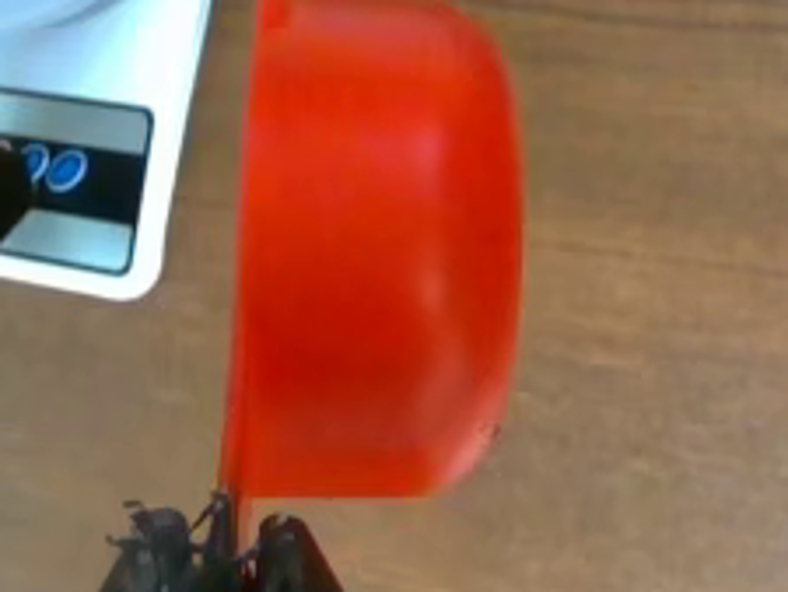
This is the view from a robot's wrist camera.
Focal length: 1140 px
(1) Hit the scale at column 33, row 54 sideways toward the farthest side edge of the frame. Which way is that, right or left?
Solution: Right
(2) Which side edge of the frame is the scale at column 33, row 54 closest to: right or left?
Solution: Left
